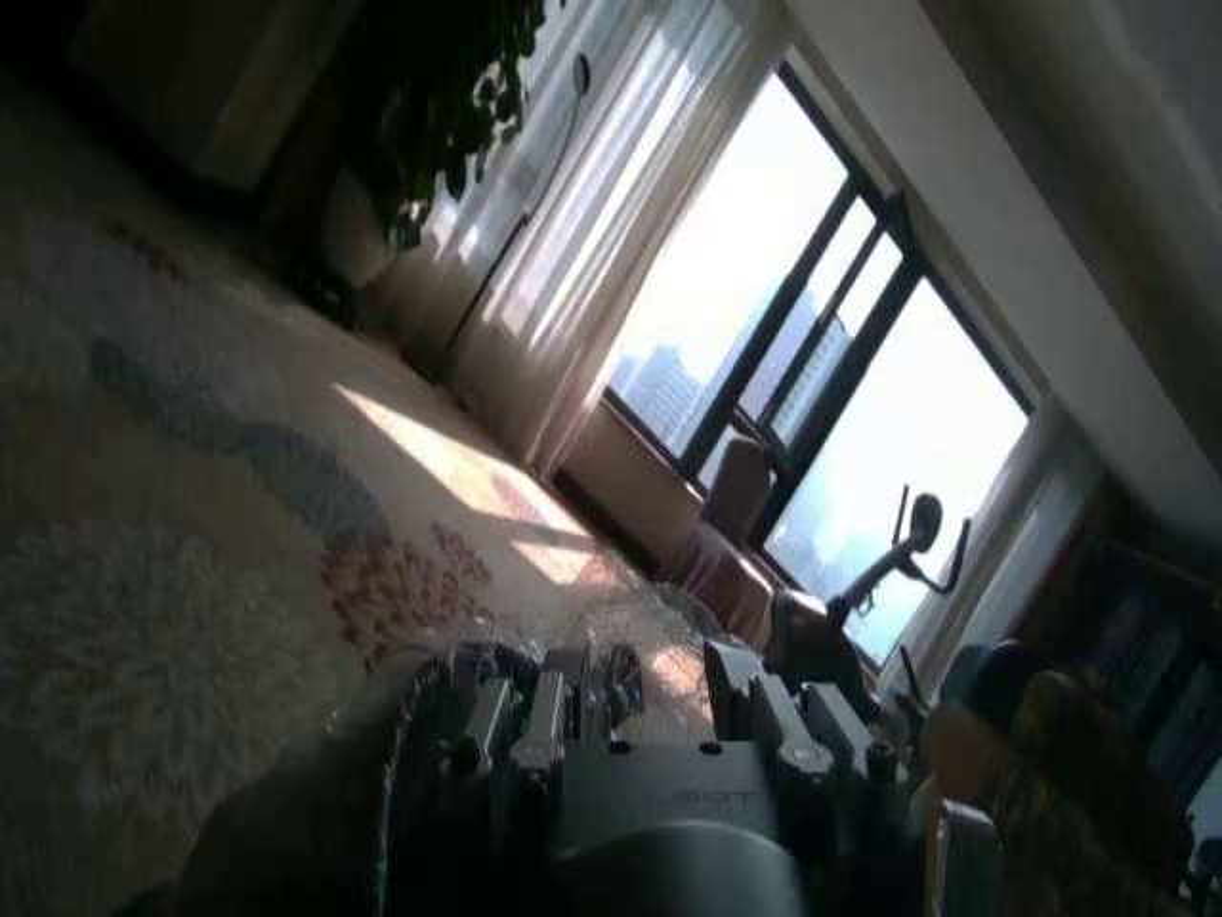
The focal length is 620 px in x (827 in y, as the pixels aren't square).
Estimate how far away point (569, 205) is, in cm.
325.5
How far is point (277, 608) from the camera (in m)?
1.00
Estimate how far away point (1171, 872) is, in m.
2.24
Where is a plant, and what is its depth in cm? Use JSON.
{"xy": [430, 81], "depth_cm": 236.5}
